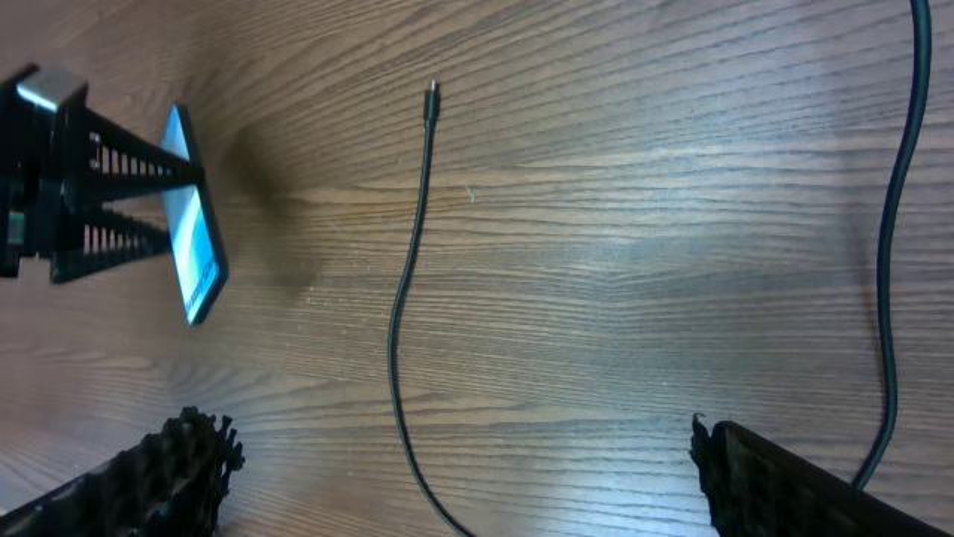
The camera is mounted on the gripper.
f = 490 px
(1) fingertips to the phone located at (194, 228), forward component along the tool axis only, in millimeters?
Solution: About 236 mm along the axis.
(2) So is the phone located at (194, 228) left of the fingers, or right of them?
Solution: My answer: left.
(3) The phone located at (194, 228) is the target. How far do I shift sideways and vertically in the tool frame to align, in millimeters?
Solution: Move 191 mm to the left and 42 mm down.
